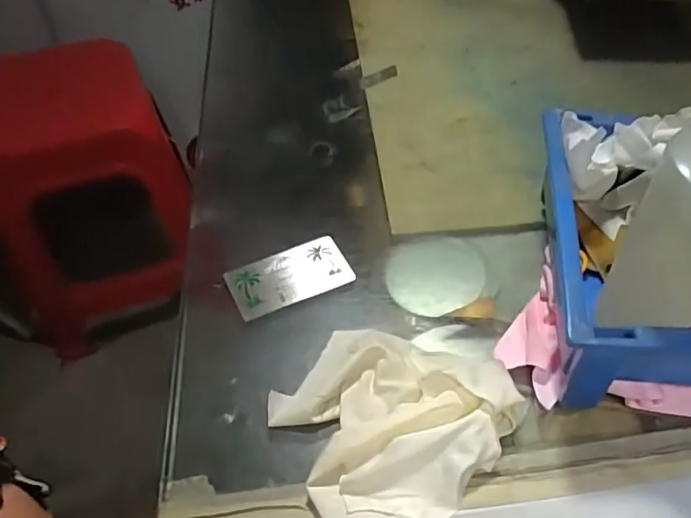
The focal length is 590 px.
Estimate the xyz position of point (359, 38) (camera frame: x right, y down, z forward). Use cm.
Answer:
(2.2, -27.1, 76.0)

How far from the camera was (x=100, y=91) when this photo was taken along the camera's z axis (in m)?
1.389

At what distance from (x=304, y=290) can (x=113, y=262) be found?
4.901ft

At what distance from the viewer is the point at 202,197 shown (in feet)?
1.722

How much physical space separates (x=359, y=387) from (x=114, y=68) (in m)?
1.193

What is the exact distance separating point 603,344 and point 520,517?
11.3 centimetres

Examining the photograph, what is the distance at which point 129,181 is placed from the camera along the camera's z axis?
160.7 centimetres

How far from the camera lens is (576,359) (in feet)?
1.111

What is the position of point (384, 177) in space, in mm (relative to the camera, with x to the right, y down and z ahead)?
(37, -72, 537)

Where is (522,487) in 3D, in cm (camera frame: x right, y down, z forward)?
(10.6, 13.7, 33.0)

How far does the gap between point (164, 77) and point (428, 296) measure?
1445 mm

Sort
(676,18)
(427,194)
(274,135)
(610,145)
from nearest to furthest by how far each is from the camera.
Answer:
(610,145) < (427,194) < (274,135) < (676,18)

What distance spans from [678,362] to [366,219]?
266 millimetres

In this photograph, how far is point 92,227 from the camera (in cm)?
172.6

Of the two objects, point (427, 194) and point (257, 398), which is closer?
point (257, 398)

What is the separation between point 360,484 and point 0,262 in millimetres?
1533

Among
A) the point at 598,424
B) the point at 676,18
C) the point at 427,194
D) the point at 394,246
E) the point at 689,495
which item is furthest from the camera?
the point at 676,18

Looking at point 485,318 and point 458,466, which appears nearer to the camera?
point 458,466

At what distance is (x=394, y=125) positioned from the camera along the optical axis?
593 mm

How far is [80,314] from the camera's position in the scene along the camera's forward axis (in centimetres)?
134.7

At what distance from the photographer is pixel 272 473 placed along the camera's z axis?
0.353 metres

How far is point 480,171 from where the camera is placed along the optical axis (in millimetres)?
536
